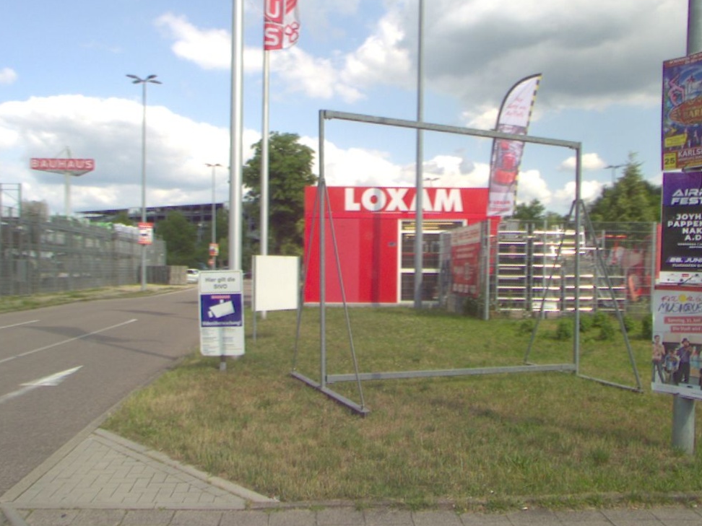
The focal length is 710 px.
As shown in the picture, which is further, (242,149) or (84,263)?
(84,263)

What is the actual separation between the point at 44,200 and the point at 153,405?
35237 millimetres

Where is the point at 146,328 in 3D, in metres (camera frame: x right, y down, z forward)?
(-4.90, 1.53, 16.73)

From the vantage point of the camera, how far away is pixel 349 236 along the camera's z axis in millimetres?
21899

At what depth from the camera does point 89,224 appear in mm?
44751

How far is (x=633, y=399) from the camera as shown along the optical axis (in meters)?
7.93

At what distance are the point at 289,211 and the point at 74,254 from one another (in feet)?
62.8

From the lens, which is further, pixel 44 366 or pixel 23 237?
pixel 23 237

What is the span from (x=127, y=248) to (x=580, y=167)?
49987mm

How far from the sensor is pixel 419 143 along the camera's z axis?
20628mm

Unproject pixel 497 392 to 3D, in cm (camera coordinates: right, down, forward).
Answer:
(165, 141, 809)

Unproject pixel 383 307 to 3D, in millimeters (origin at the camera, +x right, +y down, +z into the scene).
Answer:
(897, 1214, 19833)

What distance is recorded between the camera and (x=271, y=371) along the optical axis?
9.31m

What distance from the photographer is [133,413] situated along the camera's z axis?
6.57 metres

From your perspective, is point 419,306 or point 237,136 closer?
point 237,136

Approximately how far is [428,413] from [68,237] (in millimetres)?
38202

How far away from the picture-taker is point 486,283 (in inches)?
649

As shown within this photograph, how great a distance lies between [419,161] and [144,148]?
85.5 ft

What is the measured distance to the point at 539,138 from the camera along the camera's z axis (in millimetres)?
9254

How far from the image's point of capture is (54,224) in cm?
3847

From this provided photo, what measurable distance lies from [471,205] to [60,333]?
12.6m

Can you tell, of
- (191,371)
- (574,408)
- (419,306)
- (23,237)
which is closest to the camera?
(574,408)

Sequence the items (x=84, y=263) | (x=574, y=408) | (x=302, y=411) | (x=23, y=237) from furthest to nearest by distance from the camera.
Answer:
(x=84, y=263) > (x=23, y=237) > (x=574, y=408) > (x=302, y=411)
